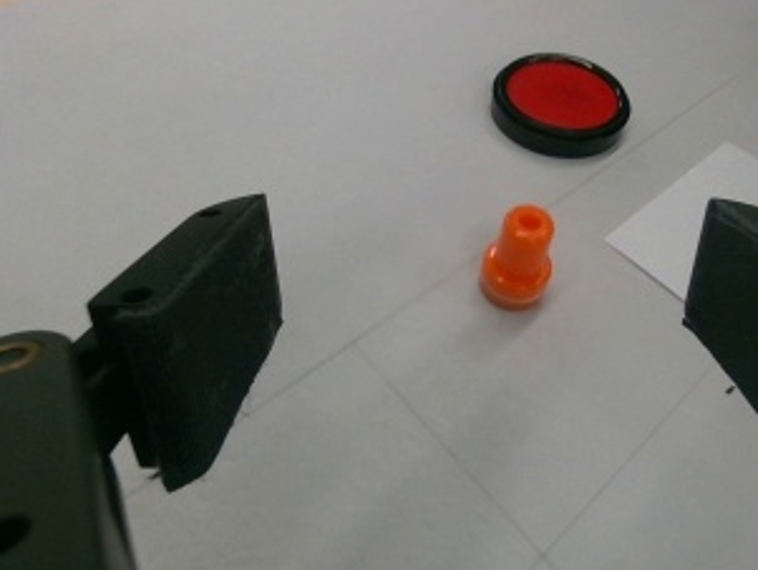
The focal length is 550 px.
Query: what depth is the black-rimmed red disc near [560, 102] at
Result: 26.6cm
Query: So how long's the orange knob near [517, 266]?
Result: 3.8cm
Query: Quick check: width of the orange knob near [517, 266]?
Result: 2.4cm
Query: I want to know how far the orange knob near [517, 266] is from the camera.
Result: 19.3cm
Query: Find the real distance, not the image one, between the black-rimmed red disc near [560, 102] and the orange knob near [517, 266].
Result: 11.4cm
